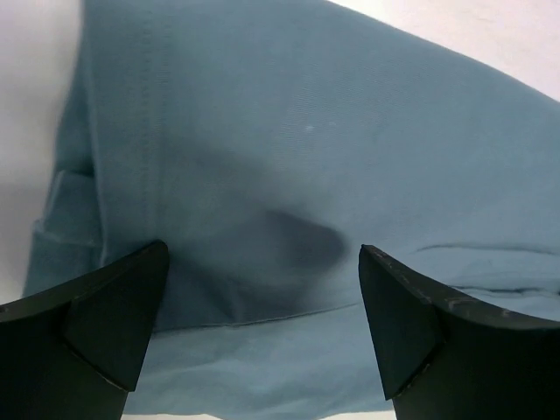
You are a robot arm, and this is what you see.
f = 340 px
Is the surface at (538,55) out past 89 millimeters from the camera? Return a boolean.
true
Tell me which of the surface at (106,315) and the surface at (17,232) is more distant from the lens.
the surface at (17,232)
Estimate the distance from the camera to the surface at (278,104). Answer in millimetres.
138 millimeters
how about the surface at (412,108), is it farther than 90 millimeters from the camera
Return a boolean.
true
